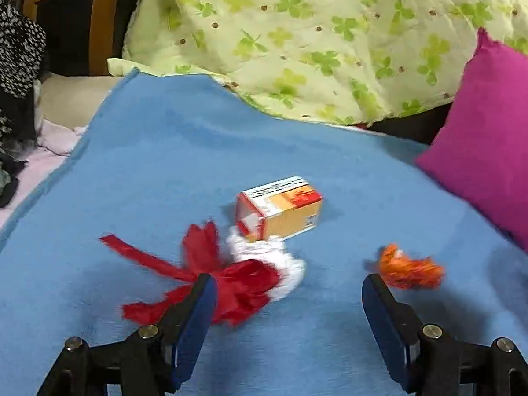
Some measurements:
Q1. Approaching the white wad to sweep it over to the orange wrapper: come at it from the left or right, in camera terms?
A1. left

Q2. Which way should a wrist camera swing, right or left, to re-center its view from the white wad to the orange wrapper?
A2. right

